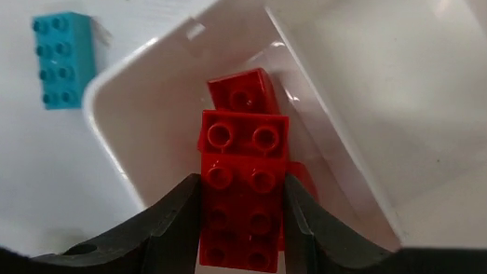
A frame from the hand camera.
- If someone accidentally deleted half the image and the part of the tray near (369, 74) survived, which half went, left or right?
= left
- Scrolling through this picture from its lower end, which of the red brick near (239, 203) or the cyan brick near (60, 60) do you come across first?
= the red brick
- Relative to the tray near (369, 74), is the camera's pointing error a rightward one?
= no
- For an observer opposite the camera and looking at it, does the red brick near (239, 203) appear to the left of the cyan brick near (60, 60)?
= yes
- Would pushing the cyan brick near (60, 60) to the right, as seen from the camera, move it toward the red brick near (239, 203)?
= yes
